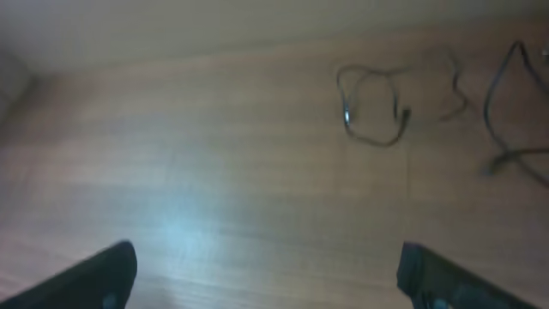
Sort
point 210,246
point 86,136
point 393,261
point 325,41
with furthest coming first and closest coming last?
1. point 86,136
2. point 325,41
3. point 210,246
4. point 393,261

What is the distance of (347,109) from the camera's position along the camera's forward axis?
1.726 ft

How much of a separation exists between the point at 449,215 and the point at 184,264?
40.5 centimetres

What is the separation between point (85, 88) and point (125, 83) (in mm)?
147

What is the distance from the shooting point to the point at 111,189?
22.50 inches

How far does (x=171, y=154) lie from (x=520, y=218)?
0.584m

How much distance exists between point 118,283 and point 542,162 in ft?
1.739

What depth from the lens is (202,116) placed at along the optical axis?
2.021ft

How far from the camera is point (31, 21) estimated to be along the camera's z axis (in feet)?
2.410

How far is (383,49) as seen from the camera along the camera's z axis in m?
0.583

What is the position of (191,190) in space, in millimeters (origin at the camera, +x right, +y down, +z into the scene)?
(-149, 68, 520)

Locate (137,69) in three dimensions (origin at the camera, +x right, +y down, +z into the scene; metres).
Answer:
(-0.381, -0.241, 0.785)

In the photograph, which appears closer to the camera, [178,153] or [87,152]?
[178,153]

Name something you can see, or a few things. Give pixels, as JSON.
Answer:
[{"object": "cables", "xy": [347, 118]}]

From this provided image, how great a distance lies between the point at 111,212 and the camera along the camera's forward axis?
1.770 feet

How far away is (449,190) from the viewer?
404mm

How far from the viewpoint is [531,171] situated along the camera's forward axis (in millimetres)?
389

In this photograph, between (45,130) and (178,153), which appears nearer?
(178,153)
